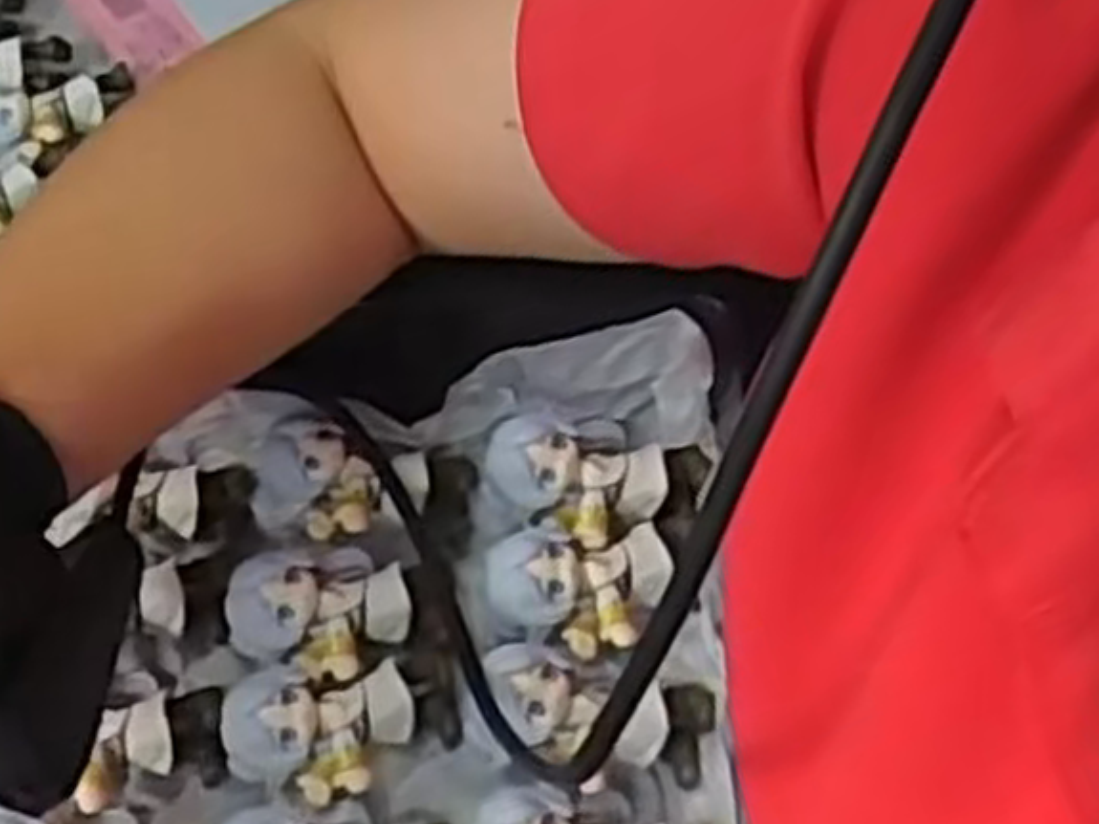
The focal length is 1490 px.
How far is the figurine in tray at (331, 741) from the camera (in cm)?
38.9
